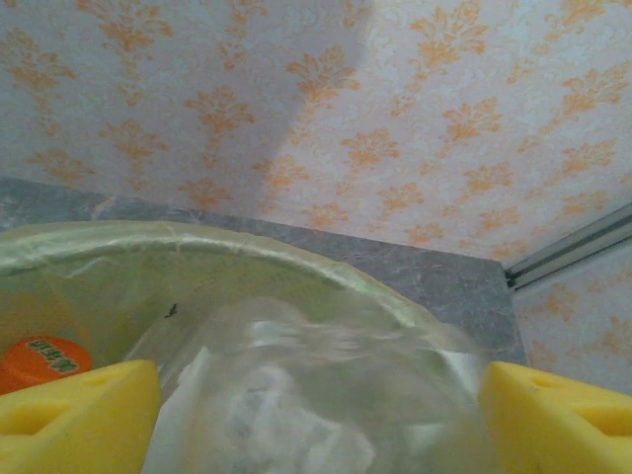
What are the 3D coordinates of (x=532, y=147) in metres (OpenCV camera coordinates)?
(0.208, -0.084, 0.375)

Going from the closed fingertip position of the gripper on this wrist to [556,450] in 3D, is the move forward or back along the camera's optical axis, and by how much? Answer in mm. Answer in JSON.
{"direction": "back", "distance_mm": 27}

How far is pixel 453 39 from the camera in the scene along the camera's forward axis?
0.276m

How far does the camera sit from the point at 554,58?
29.0 centimetres

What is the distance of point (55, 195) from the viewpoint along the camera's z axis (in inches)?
16.03

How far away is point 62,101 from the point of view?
1.041 ft

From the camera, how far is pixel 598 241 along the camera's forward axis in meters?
0.488

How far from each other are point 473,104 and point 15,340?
1.118 feet

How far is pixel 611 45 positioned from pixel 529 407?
320mm

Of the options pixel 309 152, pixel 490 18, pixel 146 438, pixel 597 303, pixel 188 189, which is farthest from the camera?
pixel 597 303

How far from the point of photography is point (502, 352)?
1.689 feet

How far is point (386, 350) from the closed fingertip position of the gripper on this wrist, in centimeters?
6.9

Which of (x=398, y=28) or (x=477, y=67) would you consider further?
(x=477, y=67)

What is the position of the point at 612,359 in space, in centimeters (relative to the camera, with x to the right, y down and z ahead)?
(36.6, 15.8, 47.8)

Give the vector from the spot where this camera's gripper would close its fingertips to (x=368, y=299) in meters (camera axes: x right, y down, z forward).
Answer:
(0.019, -0.009, 0.062)

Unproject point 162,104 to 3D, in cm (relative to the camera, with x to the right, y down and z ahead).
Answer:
(-13.2, -10.9, 32.2)

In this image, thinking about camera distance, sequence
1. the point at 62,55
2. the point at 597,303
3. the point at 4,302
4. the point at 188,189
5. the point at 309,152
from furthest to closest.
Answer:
the point at 597,303 → the point at 188,189 → the point at 309,152 → the point at 62,55 → the point at 4,302

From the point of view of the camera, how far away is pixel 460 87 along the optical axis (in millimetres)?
313

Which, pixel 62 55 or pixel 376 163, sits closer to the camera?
pixel 62 55

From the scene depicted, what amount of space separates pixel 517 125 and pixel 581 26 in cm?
9.4

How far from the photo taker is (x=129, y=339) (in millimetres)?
165

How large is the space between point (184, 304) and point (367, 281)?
78 mm

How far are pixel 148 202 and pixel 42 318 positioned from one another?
1.069 ft

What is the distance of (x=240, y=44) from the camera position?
27.8 cm

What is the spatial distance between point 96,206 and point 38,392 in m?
0.397

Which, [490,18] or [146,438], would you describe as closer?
[146,438]

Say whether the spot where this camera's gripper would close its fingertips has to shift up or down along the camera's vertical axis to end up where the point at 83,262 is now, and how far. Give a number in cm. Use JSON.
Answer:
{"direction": "up", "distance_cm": 2.6}
